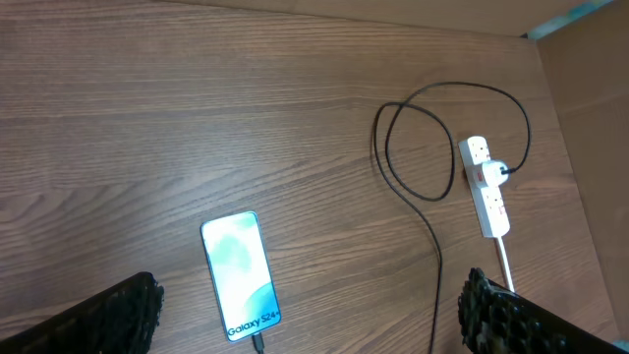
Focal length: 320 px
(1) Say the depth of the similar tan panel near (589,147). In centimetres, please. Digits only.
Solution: 81.9
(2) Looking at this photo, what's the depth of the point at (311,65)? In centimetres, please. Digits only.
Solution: 54.5
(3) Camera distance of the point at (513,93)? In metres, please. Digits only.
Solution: 0.795
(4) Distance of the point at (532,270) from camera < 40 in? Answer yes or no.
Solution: Yes.
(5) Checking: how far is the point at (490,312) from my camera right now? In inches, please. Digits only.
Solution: 3.3
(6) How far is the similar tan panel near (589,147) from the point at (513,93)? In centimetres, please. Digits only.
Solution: 25.2
